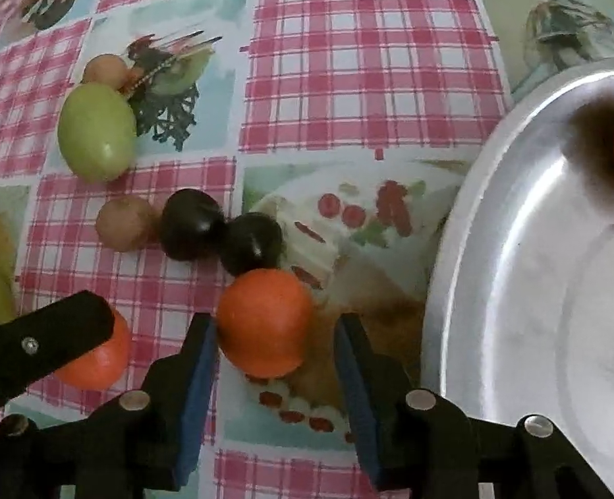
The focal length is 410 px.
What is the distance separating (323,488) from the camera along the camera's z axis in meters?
0.14

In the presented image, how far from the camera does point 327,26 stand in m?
0.18

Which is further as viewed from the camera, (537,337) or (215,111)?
(215,111)

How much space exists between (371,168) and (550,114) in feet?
0.25

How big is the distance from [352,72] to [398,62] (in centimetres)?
2.3

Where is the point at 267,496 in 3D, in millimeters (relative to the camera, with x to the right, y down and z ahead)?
(-13, 97, 137)

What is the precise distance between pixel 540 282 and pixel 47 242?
23.1 cm

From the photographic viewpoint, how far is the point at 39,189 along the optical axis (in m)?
0.19

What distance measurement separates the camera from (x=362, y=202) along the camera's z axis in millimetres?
159

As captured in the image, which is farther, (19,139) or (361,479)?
(19,139)

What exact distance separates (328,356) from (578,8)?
0.758 feet

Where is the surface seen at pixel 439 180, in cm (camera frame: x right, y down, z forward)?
(5.4, -2.7, 15.6)

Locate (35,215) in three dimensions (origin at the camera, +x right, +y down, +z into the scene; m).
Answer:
(-0.150, -0.016, 0.187)

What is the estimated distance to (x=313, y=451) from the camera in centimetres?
13.9

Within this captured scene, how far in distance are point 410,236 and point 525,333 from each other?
60 millimetres

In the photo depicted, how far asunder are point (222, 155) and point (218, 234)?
0.04 meters

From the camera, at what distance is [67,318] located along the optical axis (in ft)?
0.35

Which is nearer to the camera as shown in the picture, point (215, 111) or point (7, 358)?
point (7, 358)

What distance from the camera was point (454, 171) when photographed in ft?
0.51

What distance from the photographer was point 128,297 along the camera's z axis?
0.17 meters

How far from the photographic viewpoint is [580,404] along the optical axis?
0.12 meters

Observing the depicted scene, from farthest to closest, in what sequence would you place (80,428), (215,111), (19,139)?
(19,139) > (215,111) > (80,428)

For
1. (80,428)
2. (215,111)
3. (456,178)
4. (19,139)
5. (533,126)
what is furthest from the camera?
(19,139)
